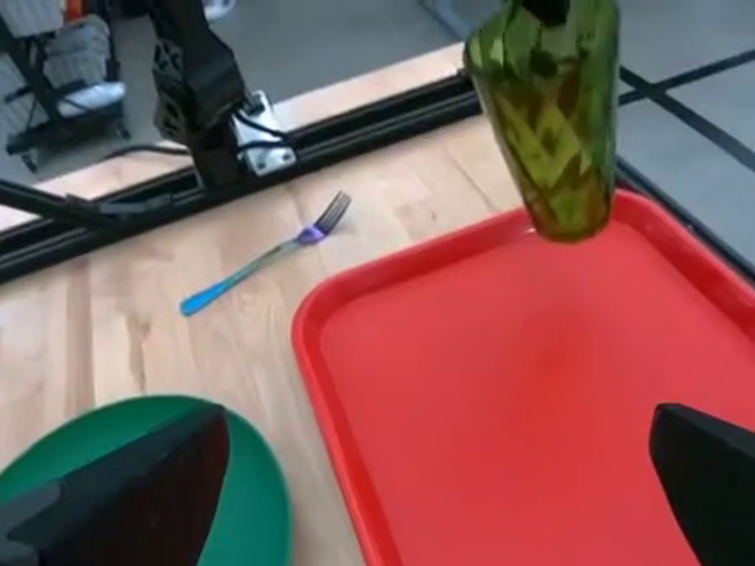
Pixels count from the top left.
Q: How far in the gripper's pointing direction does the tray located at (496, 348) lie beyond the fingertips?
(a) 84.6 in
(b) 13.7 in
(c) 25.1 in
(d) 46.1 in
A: (b)
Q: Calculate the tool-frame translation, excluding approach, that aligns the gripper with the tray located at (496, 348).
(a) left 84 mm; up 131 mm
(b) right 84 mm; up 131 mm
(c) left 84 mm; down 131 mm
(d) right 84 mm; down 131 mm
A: (d)
